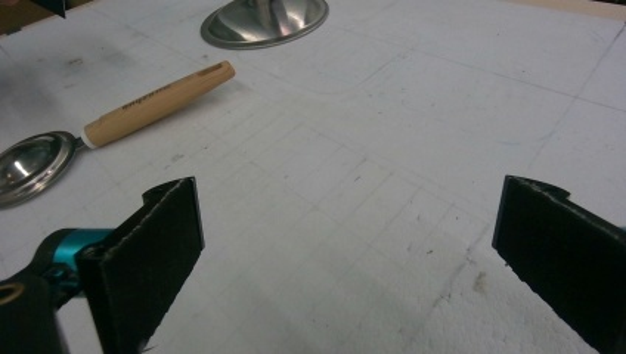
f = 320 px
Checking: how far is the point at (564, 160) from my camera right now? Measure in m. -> About 0.184 meters
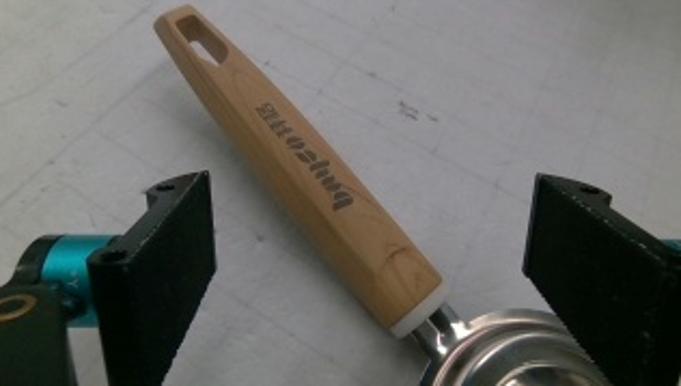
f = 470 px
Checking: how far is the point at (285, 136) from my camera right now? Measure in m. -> About 0.130 meters
